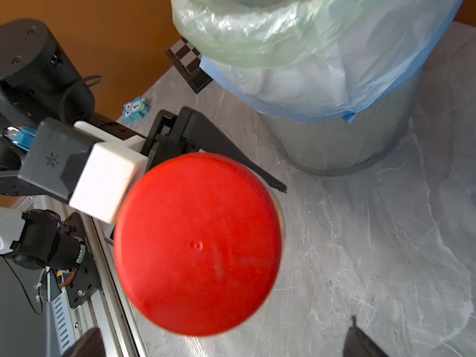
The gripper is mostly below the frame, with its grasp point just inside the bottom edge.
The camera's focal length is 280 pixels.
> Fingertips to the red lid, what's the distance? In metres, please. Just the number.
0.036
